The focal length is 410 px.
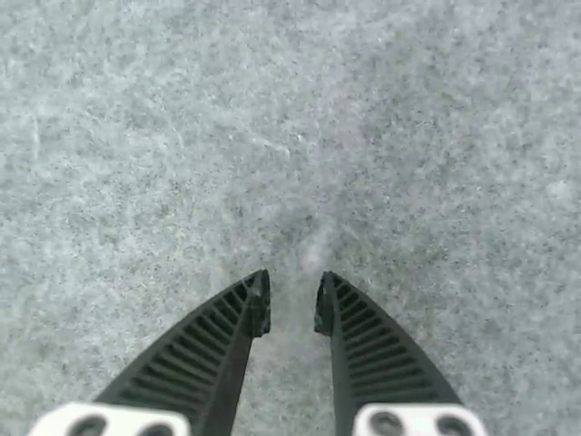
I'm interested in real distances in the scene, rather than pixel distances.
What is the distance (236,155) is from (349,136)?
4.5 cm

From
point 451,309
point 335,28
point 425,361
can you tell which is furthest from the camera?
point 335,28

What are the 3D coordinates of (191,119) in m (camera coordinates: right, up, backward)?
(-0.039, 0.039, -0.169)

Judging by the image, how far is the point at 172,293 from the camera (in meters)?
0.158

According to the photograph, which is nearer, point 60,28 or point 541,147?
point 541,147

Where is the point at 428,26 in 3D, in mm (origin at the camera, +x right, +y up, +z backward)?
(56, 73, -163)

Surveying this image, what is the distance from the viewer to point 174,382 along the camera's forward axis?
85 millimetres

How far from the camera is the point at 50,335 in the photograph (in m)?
0.160

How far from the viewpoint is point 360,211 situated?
0.508ft

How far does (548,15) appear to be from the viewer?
0.519 feet

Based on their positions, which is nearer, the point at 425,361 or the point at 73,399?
the point at 425,361

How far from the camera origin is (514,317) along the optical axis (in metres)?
0.143

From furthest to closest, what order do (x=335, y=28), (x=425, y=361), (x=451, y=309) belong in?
(x=335, y=28) > (x=451, y=309) > (x=425, y=361)

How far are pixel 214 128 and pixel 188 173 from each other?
0.021 metres

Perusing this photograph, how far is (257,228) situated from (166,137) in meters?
0.054

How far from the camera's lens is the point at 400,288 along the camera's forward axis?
14.8 centimetres

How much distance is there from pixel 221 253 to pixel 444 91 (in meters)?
0.106

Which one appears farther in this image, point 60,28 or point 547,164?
point 60,28

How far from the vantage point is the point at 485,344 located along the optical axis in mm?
143

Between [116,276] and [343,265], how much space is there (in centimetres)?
8.8

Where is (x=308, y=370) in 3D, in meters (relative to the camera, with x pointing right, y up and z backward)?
(0.008, -0.055, -0.147)

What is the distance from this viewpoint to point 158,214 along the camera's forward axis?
0.539ft

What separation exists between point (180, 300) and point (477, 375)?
10.9cm
